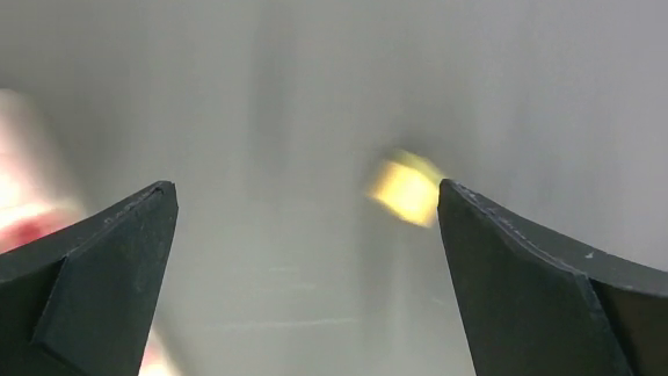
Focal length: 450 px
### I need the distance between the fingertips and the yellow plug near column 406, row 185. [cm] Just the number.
22.6

